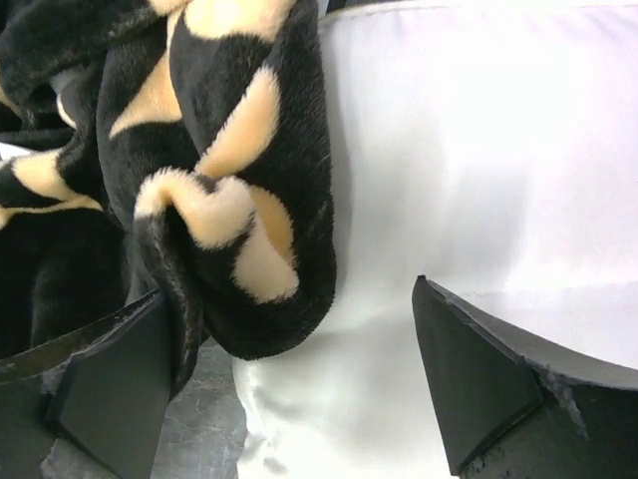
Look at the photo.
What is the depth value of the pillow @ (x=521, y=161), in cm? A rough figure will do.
It's about 15 cm away.

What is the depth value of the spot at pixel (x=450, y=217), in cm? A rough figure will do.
It's about 16 cm away.

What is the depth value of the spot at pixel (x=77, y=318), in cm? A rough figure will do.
It's about 26 cm away.

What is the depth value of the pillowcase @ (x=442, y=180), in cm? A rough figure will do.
It's about 15 cm away.

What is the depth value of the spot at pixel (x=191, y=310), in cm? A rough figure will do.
It's about 13 cm away.

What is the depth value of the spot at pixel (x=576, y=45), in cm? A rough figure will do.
It's about 16 cm away.

